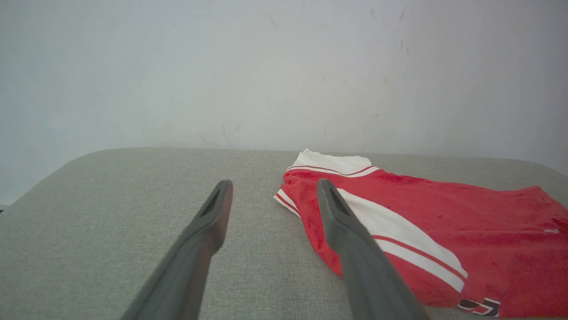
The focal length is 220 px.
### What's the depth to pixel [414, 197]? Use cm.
31.2 cm.

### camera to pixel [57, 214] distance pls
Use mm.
276 mm.

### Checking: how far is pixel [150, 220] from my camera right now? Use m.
0.265 m.

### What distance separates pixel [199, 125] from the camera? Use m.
0.564 m.

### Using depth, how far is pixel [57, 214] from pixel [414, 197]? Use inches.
19.2 in.

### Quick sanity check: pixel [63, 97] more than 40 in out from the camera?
No.

